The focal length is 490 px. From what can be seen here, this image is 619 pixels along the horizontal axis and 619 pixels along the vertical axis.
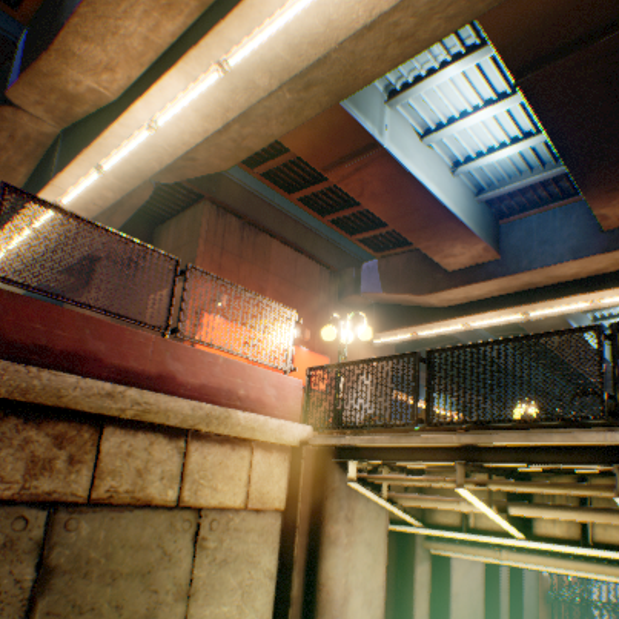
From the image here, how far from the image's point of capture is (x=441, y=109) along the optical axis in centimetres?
1412

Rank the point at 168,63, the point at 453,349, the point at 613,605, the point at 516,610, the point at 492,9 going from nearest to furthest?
the point at 453,349 < the point at 492,9 < the point at 168,63 < the point at 516,610 < the point at 613,605

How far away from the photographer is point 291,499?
7827 mm

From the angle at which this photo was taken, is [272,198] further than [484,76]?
Yes

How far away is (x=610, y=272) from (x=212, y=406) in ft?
49.4

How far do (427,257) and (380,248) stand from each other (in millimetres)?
2505

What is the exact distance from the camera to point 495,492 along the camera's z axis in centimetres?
782

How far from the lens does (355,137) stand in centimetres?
1304

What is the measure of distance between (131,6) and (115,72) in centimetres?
169

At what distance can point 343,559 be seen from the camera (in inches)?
294

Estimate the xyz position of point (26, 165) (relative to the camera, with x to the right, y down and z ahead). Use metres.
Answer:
(-7.98, -3.96, 14.94)

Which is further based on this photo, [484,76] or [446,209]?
[446,209]

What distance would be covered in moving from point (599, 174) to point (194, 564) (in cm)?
1355

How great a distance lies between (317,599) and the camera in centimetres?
723

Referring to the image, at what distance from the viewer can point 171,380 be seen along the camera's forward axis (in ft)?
23.2

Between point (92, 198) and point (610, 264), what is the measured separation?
1584 cm

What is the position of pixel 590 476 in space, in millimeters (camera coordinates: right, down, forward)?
(4226, 2521, 6950)

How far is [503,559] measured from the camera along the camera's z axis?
316 inches

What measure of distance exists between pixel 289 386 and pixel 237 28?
19.6 ft

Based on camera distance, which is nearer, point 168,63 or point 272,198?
point 168,63

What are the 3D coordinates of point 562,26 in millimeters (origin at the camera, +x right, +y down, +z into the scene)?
(4721, -5148, 9759)

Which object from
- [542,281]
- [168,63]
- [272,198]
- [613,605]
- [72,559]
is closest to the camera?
[72,559]

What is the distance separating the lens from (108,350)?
650cm
